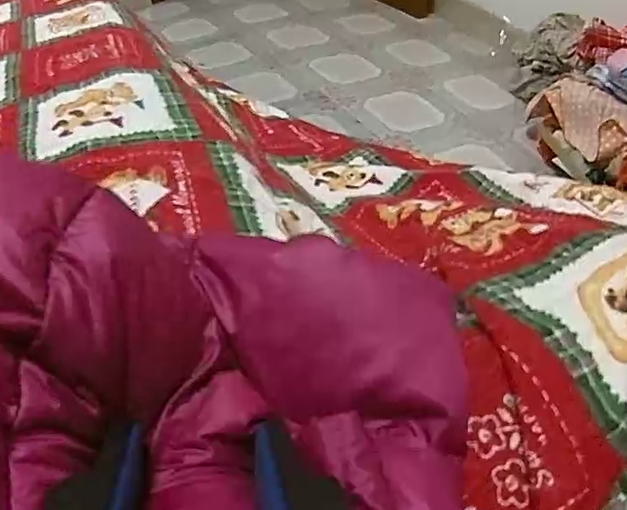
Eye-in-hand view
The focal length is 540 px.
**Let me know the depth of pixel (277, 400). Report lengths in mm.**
118 mm

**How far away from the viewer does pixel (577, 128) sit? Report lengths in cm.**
110.3 cm

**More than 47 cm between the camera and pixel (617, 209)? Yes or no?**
no

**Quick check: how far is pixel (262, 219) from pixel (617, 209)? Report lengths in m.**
0.178 m

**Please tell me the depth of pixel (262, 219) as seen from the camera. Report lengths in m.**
0.212 m

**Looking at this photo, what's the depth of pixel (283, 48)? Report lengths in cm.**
167.8 cm

